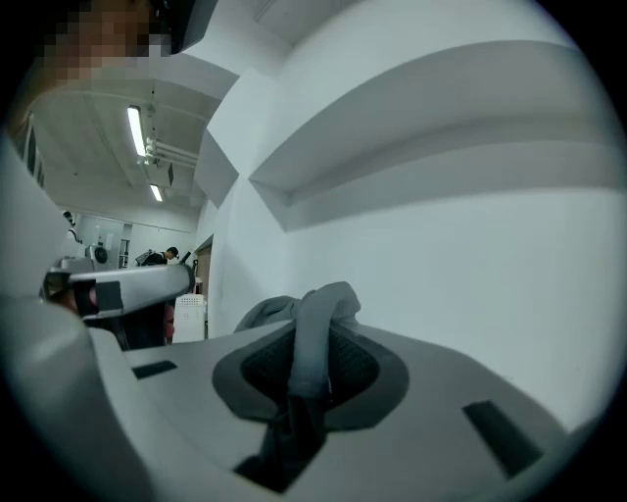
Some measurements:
The spot at (x=190, y=232) has a depth from the camera of 161.2 in.
Along the camera's viewing axis, the spot at (x=379, y=187) is 10.8 in out.
Along the camera's viewing axis, the spot at (x=297, y=286) is 16.6 in out.
From the spot at (x=402, y=297) to the spot at (x=420, y=159) it is 10.0 in.
